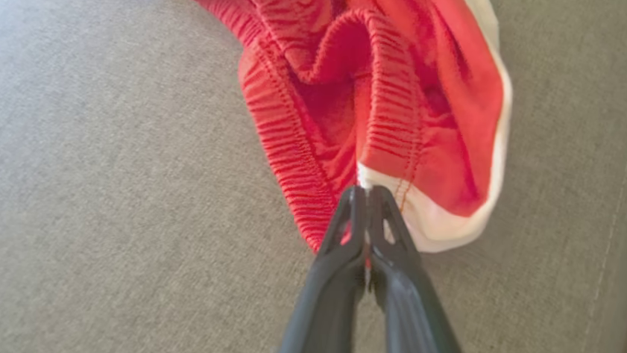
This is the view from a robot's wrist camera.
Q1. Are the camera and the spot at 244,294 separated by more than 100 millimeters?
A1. yes

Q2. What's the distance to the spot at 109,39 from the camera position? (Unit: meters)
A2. approximately 0.209 meters

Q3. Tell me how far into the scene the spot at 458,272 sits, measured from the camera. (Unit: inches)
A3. approximately 4.9 inches

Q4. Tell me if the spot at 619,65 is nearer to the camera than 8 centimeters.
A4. no

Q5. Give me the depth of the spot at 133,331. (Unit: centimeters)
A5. approximately 13.8 centimeters

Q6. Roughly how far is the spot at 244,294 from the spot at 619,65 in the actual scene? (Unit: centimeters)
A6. approximately 18.6 centimeters

